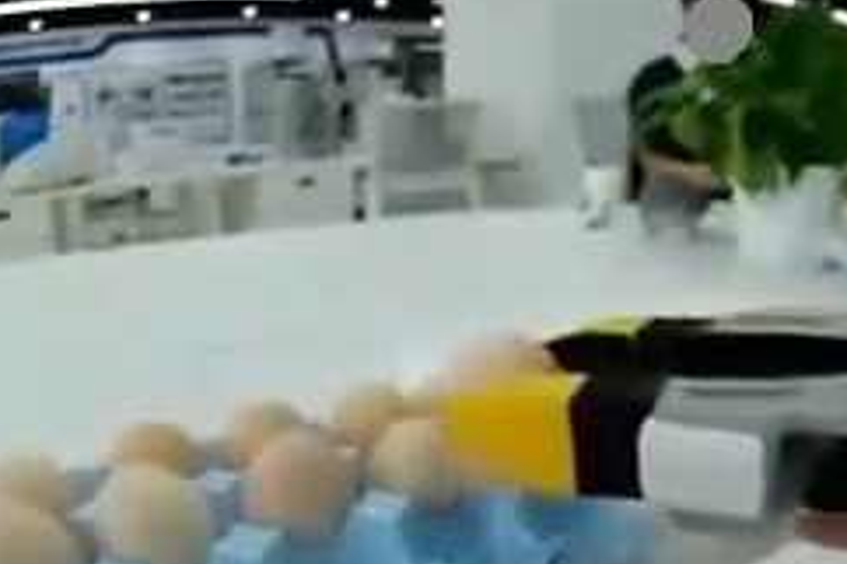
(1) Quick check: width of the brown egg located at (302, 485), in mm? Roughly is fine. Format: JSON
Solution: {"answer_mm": 36}
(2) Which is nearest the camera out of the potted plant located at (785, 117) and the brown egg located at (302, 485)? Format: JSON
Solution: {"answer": "brown egg"}
